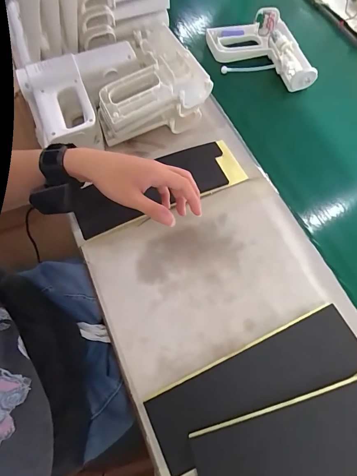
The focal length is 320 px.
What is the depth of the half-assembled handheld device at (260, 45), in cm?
71.3
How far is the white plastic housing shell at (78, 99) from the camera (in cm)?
56.3
